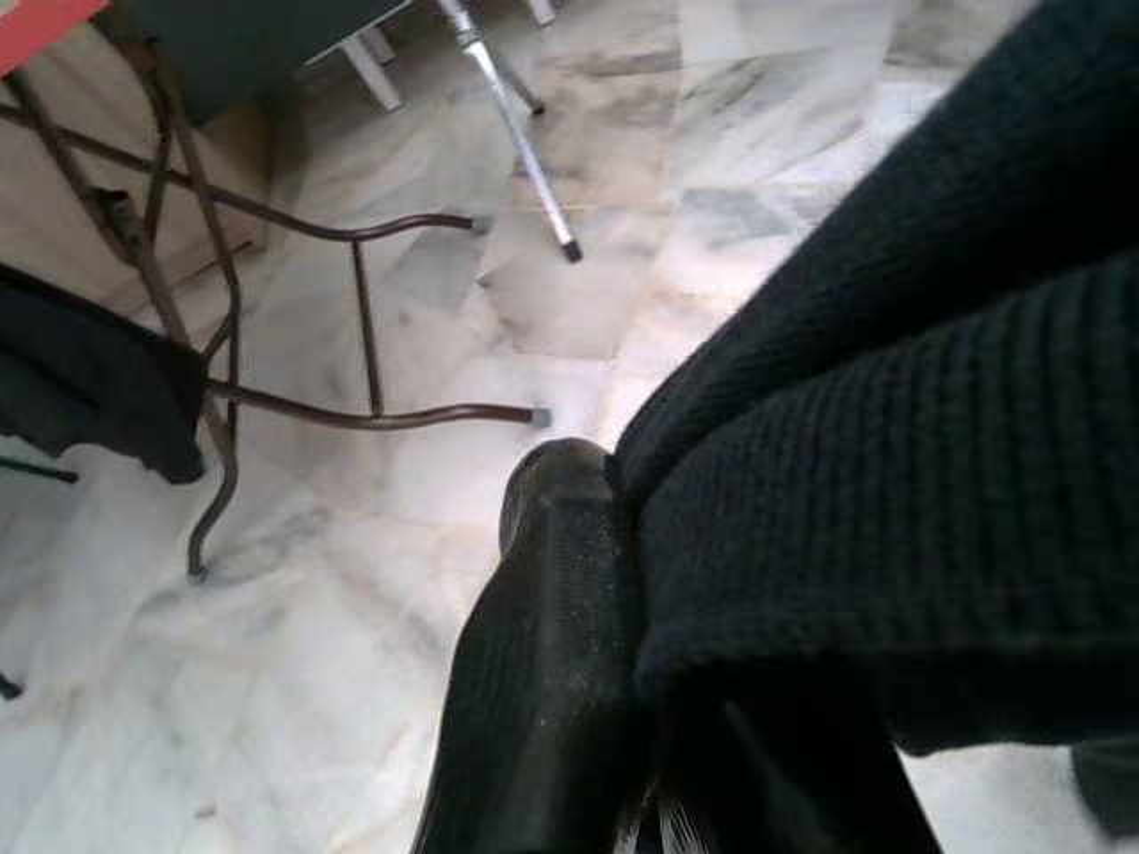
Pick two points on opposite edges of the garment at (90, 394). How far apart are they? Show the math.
Real span ≈ 9.9 cm
Opposite edges: (68, 448), (123, 318)
Span in pixels = √((123 − 68)² + (448 − 318)²) = 141 px
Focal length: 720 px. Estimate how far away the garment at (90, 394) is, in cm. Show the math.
Distance from the camera = focal length × real span ÷ span in pixels = 720 × 9.9 ÷ 141 = 50.6 cm
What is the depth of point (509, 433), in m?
0.978
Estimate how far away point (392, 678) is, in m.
0.869
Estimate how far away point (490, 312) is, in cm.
110.0
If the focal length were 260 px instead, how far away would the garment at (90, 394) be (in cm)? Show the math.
Distance from the camera = focal length × real span ÷ span in pixels = 260 × 9.9 ÷ 141 = 18.3 cm
